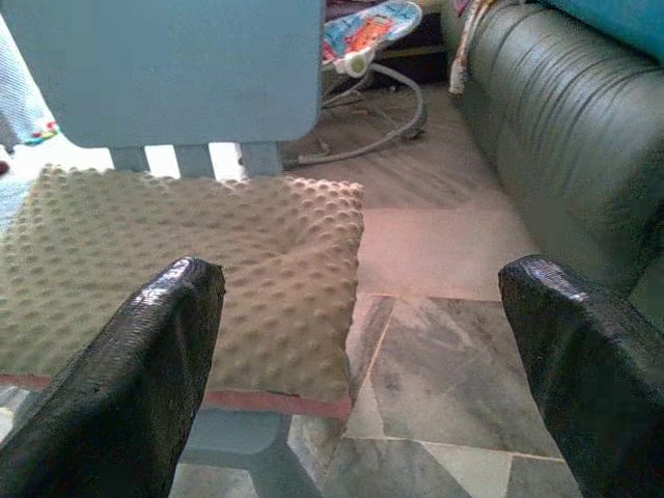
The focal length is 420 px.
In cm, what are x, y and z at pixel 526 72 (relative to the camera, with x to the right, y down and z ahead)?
(35.7, -32.0, 78.5)

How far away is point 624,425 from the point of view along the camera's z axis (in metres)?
0.064

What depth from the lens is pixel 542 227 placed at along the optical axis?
812 millimetres

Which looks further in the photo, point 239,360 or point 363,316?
point 363,316

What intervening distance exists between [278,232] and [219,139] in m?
0.158

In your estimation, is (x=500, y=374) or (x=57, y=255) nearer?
(x=57, y=255)

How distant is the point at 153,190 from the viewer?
0.503 meters

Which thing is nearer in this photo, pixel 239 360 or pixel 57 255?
pixel 239 360

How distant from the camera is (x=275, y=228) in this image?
1.464 feet

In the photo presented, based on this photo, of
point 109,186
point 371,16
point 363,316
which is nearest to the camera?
point 109,186

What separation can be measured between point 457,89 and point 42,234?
101.9 cm

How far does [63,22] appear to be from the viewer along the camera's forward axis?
469 mm

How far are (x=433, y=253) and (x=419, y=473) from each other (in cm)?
48.4

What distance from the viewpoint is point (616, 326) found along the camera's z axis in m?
0.066

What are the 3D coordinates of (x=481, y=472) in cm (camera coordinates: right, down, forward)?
(22.3, 34.3, 63.8)

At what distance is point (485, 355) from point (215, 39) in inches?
26.57

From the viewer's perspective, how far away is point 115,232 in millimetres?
457

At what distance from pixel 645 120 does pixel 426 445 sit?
0.549m

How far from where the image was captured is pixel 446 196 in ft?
3.760

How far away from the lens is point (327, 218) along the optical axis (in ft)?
1.469

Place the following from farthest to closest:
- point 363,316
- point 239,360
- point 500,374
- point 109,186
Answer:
point 363,316, point 500,374, point 109,186, point 239,360

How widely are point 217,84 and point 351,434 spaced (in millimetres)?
571

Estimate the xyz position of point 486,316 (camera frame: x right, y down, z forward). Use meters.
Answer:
(0.303, 0.144, 0.845)
